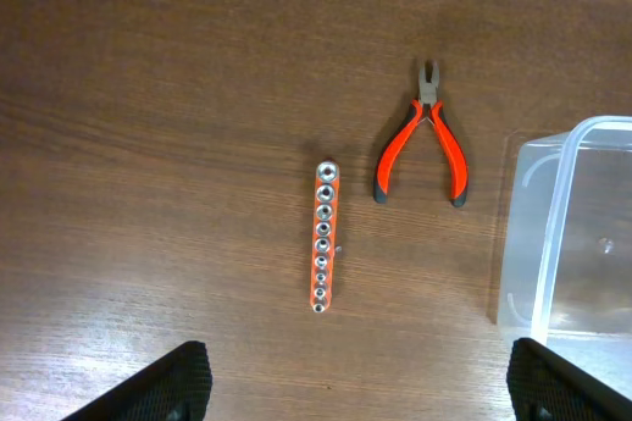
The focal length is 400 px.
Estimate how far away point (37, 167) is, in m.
0.31
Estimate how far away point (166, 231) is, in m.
0.32
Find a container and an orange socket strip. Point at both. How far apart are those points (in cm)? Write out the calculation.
Container: pixel (625, 287), depth ≈ 33.5 cm
Orange socket strip: pixel (327, 175), depth ≈ 29.8 cm
Gap in the image plane ≈ 26.6 cm
Depth gap = 33.5 - 29.8 = 3.7 cm
Straight-line distance = √(gap in the image plane² + depth gap²) = √(26.6² + 3.7²) = 26.9 cm
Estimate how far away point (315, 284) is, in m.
0.32
